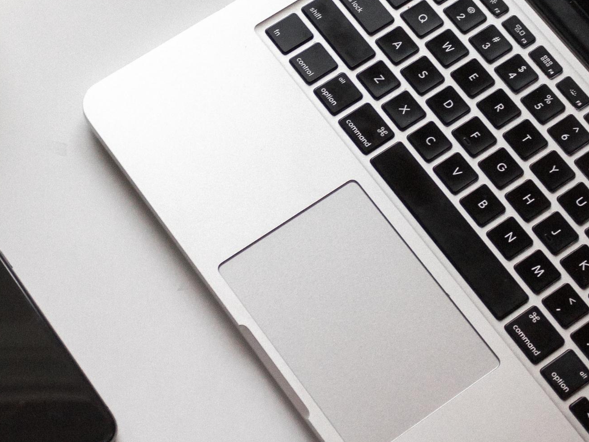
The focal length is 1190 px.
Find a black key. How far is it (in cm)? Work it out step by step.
Location: (451, 230)
Opposite edges: (385, 151), (514, 309)
Apparent size = sqrt((514 - 385)^2 + (309 - 151)^2) = 204 px
Actual size ≈ 9.2 cm
Distance = focal length * actual size / apparent size = 1190 * 9.2 / 204 = 53.7 cm
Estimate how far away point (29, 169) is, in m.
0.552
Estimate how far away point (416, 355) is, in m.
0.524
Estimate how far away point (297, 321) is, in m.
0.525
